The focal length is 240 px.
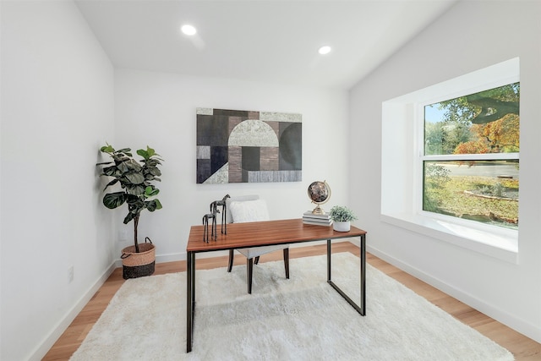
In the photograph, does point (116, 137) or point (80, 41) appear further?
point (116, 137)

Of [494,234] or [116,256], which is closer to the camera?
[494,234]

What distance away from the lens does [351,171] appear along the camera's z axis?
375 centimetres

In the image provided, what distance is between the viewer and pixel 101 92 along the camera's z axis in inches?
95.5

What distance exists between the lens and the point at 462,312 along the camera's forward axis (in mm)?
1978

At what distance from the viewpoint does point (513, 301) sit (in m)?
1.79

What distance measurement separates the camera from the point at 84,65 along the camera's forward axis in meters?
2.08

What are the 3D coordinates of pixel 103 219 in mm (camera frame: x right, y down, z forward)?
(-1761, 410, 2482)

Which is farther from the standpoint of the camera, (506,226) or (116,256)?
(116,256)

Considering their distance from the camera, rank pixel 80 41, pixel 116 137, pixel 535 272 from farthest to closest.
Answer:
pixel 116 137
pixel 80 41
pixel 535 272

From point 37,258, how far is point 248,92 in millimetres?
2701

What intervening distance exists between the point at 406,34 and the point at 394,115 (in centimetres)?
95

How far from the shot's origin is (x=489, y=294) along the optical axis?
1948 mm

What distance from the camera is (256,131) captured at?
324cm

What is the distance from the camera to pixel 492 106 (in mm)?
2281

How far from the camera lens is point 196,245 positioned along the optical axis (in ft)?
5.18

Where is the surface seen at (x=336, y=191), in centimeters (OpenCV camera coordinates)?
(104, 17, 373)

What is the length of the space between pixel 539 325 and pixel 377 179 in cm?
190

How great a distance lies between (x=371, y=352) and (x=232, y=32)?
2.91 meters

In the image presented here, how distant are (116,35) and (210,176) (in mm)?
1724

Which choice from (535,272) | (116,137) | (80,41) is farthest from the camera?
(116,137)

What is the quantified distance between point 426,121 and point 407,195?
3.26 feet

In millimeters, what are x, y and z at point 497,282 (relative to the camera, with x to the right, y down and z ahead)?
(1831, 825, 1898)
